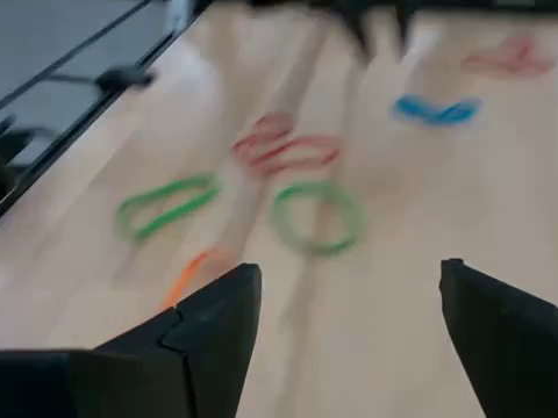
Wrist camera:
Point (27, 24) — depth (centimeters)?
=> The camera is 259.5 cm from point (27, 24).
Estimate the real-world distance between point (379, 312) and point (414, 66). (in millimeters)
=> Roughly 290 mm in a straight line.
